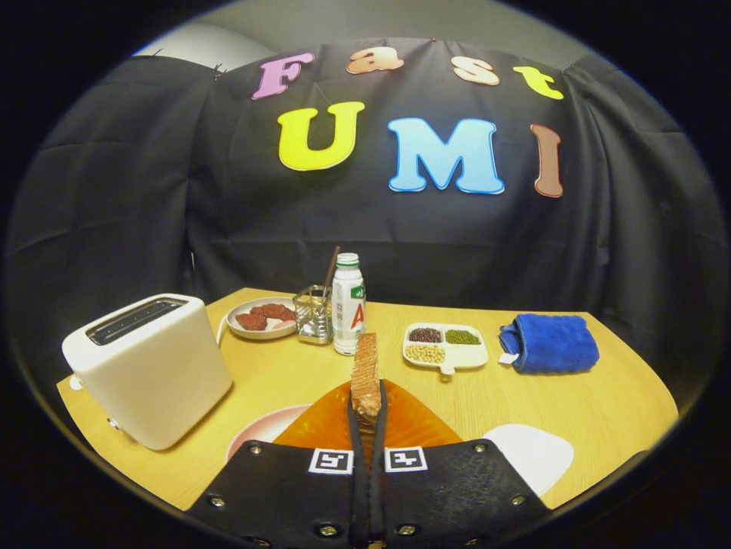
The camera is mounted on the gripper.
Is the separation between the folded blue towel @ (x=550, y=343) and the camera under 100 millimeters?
no
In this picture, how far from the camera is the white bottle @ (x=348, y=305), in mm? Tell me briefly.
Depth: 384 millimeters.
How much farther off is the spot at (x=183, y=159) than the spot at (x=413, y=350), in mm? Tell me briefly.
by 346 millimeters
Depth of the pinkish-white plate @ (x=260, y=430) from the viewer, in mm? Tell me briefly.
About 204 millimeters.
